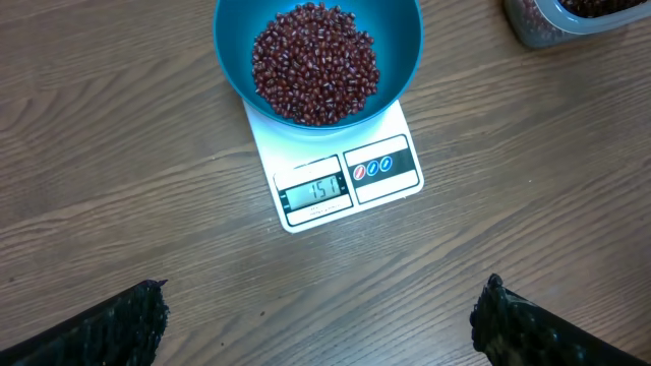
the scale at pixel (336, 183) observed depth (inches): 13.2
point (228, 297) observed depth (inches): 13.1
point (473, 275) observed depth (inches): 13.8
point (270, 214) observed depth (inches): 13.6
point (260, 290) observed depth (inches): 13.2
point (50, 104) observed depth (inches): 13.6
